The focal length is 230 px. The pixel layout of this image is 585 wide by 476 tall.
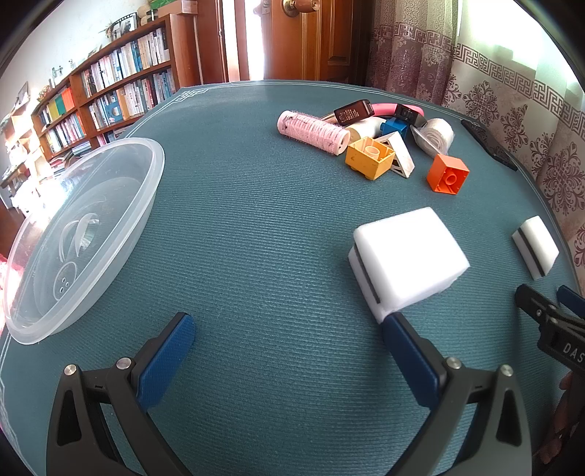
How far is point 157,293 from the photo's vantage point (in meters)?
0.116

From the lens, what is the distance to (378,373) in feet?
0.304

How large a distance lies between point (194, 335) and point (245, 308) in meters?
0.031

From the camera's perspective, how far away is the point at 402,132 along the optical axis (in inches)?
7.25

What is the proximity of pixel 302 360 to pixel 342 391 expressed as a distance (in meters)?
0.025

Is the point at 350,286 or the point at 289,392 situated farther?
the point at 350,286

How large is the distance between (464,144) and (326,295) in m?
0.346

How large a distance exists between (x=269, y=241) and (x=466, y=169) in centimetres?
18.5

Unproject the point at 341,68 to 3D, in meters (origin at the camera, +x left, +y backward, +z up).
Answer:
(-0.197, -0.615, 0.675)

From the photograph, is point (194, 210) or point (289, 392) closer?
point (289, 392)

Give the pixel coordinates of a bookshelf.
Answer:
(106, 92)

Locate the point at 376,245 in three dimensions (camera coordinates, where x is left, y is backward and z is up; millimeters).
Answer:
(-42, -103, 2)

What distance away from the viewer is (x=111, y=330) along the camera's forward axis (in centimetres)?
10.0

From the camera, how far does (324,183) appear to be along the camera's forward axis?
16.9cm

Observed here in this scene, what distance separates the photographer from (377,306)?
10.3 cm

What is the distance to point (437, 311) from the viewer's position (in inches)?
4.27

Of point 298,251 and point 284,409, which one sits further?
point 298,251

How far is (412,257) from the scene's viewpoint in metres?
0.099

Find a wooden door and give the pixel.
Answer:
(311, 40)
